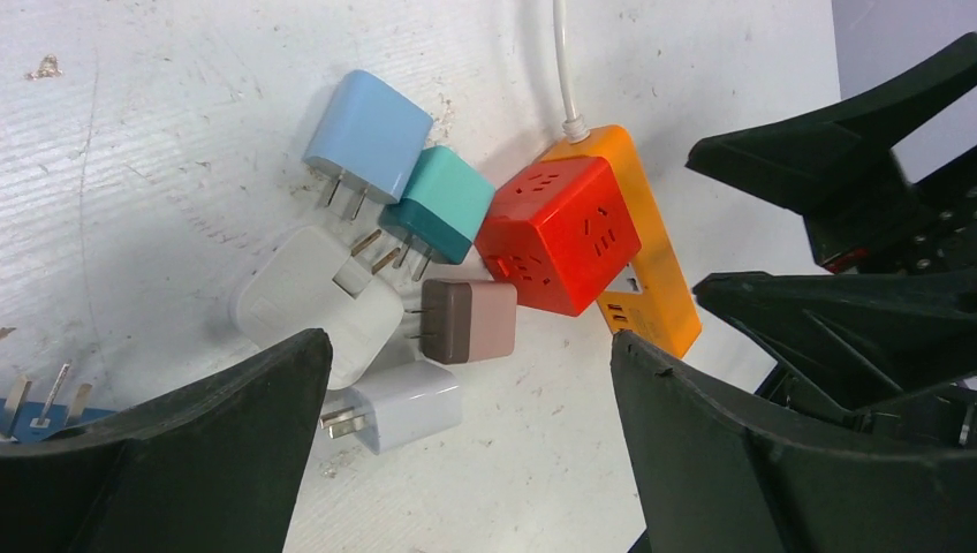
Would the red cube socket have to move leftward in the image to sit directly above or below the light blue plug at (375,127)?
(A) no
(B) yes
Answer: B
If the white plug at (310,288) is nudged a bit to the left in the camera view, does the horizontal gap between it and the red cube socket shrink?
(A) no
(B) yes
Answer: A
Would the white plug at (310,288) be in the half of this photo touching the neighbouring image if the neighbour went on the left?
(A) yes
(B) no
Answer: A
